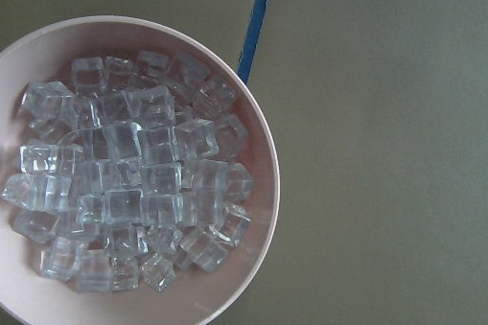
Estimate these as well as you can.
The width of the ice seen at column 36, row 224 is 2.9 cm.
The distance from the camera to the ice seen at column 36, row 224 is 30.8 cm.
